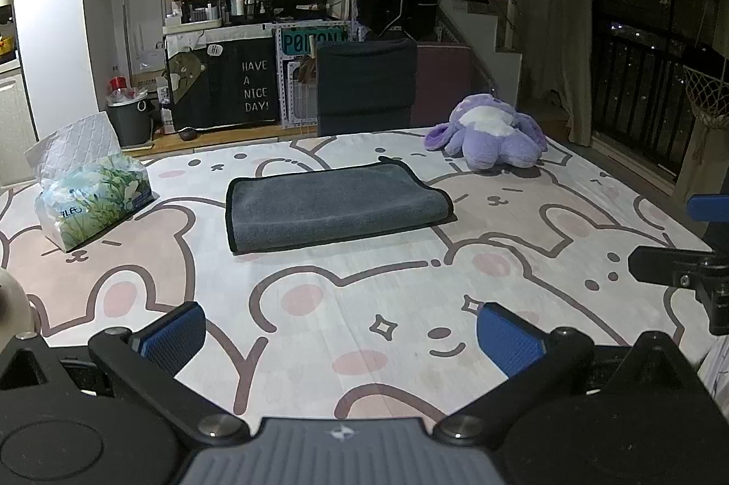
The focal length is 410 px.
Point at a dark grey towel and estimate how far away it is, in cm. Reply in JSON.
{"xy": [374, 199], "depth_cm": 59.3}
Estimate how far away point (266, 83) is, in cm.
222.9
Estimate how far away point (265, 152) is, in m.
0.768
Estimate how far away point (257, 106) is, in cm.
228.5
